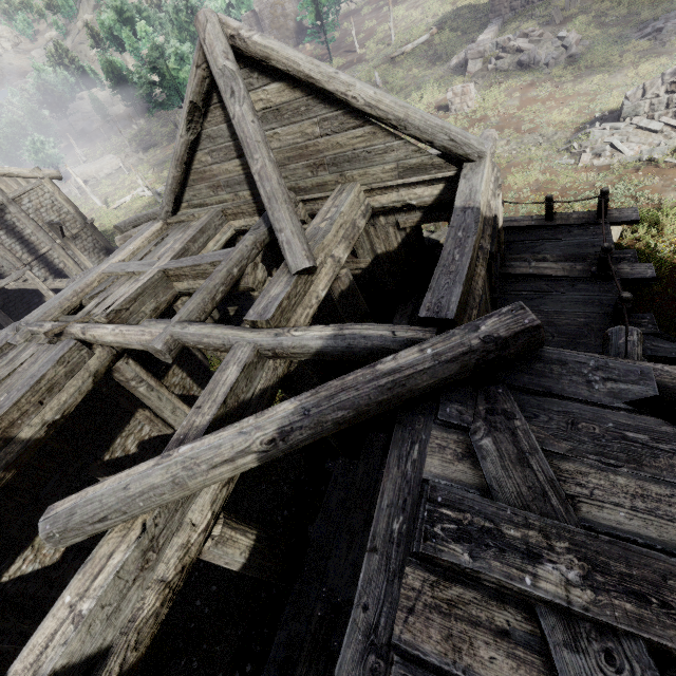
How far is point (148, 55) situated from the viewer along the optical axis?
135 ft

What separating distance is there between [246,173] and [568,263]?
25.4 feet

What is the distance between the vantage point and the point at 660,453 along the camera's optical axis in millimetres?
2457

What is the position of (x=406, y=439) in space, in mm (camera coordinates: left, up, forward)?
(-576, -862, 2859)

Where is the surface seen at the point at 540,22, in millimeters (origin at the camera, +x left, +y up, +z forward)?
(-12464, 19429, 20828)

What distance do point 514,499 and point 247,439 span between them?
6.98ft

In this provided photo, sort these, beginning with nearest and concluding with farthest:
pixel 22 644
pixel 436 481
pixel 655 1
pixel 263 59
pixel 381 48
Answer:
1. pixel 436 481
2. pixel 263 59
3. pixel 22 644
4. pixel 655 1
5. pixel 381 48

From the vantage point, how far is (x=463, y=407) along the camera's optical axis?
2900mm

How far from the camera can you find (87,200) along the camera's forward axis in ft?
149

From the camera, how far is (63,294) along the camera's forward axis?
26.4 feet

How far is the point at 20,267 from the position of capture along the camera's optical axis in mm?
17328

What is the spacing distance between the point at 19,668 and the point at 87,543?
8.08 meters

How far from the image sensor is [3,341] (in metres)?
7.15

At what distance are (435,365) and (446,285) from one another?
61.0 inches

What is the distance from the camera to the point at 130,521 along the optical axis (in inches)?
127

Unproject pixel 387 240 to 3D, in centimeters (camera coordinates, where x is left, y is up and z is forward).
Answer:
(-119, 237, 820)

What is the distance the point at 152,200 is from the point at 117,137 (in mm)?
55976

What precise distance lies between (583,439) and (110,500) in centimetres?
404

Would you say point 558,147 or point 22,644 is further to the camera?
point 558,147

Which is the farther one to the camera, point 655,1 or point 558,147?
point 655,1

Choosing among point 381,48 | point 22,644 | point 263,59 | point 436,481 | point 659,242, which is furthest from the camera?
point 381,48

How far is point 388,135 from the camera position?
6219 millimetres
